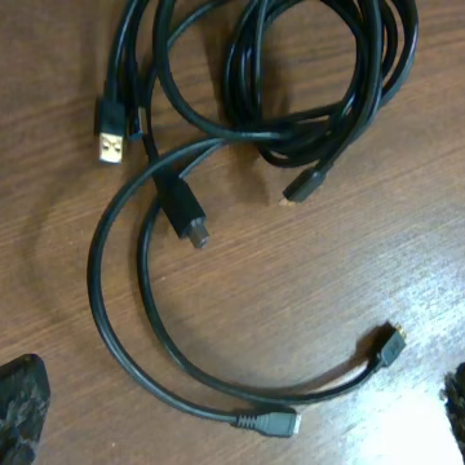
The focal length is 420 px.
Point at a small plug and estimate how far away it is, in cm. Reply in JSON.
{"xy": [109, 127], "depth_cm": 20.6}
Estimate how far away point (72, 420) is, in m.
0.197
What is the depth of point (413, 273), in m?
0.272
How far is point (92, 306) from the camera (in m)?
0.187
